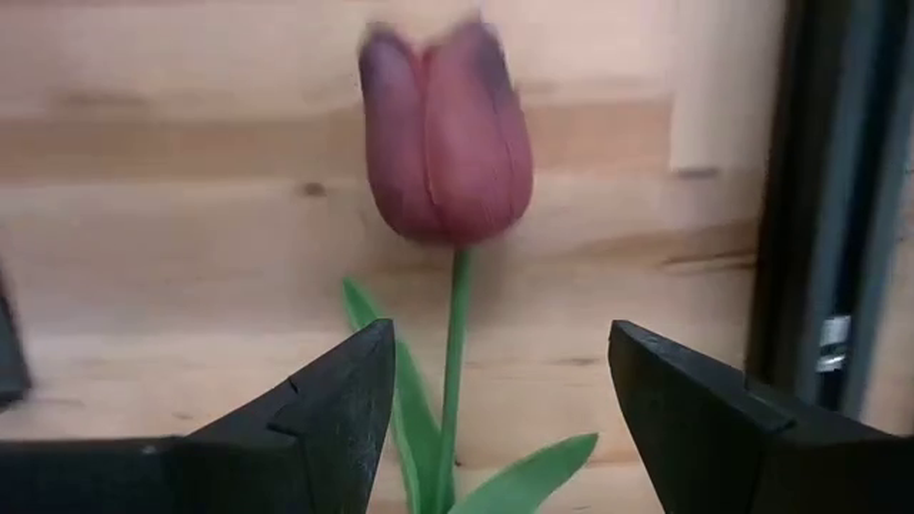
Aligning the claw with the dark red tulip near (x=446, y=136) in the gripper's own frame takes 14 millimetres to the left and 46 millimetres up.
The dark red tulip near (x=446, y=136) sits 88 millimetres from the camera.
